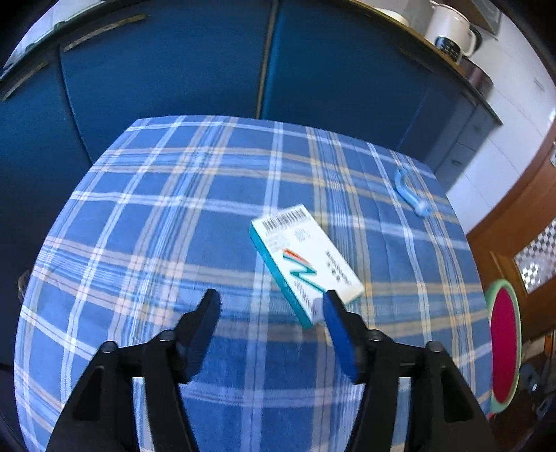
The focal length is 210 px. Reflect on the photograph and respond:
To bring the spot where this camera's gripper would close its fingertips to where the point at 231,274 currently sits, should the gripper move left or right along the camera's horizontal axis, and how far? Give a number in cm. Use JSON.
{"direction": "left", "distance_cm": 3.1}

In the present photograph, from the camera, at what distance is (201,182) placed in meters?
0.203

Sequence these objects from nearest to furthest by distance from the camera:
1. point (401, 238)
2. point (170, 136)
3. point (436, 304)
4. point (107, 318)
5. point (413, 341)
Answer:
point (107, 318), point (413, 341), point (436, 304), point (401, 238), point (170, 136)

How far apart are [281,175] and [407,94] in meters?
0.503

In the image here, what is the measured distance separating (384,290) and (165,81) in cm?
43.4

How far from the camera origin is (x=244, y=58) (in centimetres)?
27.3

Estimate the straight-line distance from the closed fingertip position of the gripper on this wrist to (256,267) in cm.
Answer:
3.6

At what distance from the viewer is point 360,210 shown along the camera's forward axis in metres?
0.211

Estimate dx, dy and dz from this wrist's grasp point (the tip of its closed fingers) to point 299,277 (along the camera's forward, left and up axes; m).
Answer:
(0.015, -0.018, 0.007)

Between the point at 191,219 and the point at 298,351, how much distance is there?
5.42 inches

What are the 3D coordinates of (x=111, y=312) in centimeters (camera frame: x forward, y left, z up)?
(12.2, 12.5, -5.7)

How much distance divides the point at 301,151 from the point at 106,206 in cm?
23.9

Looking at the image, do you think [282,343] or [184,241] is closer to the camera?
[282,343]

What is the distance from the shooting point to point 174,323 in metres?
0.130

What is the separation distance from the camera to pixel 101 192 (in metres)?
0.181

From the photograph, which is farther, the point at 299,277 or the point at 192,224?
the point at 192,224

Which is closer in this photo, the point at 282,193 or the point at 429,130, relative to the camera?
the point at 282,193

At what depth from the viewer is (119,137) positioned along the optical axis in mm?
244

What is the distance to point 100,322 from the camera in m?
0.115

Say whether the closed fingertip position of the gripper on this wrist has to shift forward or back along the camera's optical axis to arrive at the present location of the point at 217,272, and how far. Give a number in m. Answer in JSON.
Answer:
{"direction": "forward", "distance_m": 0.025}

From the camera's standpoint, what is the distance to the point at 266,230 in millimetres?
162

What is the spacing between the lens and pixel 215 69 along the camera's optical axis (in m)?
0.276

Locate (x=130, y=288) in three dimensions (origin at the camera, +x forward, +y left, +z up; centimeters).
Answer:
(13.6, 11.1, -3.9)

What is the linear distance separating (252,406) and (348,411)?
0.069m

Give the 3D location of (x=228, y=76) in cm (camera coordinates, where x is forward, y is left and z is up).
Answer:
(29.6, 8.0, 28.6)

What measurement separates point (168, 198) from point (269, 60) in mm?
312

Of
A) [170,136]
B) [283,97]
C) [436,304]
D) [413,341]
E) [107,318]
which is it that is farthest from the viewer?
[283,97]
